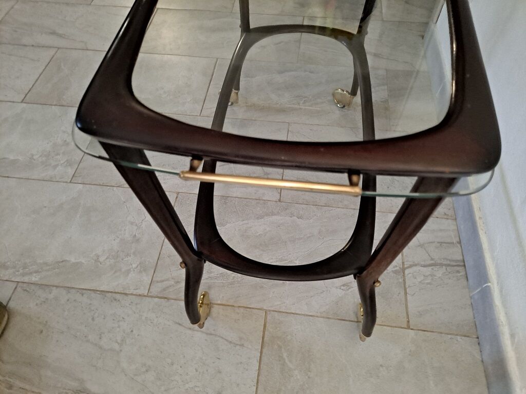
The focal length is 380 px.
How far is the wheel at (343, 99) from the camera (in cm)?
126.3
